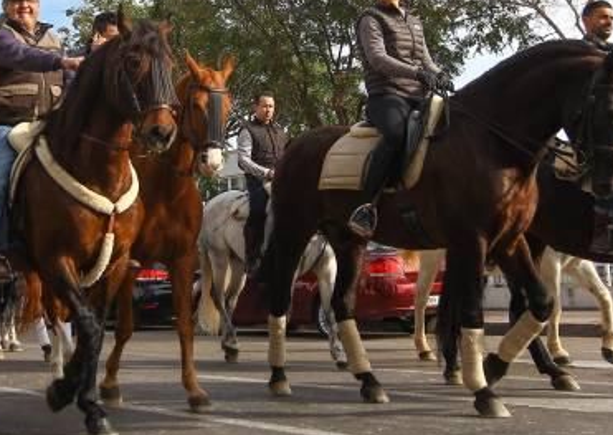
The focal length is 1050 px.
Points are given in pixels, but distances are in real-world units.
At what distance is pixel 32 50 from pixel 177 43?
77.4ft

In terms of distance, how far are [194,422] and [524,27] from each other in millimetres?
18456

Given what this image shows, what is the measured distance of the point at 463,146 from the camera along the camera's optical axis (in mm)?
7868

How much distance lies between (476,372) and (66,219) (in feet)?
9.89

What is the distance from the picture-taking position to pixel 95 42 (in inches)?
355

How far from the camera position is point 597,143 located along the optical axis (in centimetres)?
772

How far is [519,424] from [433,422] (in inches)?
21.5

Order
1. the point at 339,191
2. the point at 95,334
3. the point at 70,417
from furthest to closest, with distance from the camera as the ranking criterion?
the point at 339,191
the point at 70,417
the point at 95,334

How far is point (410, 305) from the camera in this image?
56.2ft

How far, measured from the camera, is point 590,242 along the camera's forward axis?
9.53 metres

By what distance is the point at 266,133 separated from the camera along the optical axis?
505 inches

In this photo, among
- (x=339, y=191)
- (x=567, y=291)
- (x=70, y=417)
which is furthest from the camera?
(x=567, y=291)

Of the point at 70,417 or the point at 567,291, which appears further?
the point at 567,291

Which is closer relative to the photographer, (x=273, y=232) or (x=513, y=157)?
(x=513, y=157)

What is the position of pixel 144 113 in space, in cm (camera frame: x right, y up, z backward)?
(-102, 65, -653)

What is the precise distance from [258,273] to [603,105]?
3.96 meters

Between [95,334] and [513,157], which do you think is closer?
[95,334]

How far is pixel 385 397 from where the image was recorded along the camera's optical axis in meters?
8.41

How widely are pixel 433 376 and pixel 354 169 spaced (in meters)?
2.75

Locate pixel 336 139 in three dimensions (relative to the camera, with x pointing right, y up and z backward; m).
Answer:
(0.26, 0.69, -9.39)

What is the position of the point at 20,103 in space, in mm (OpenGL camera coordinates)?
(-2230, 886, -8039)

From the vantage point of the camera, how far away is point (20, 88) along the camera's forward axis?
26.3ft

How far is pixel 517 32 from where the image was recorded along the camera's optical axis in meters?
23.8
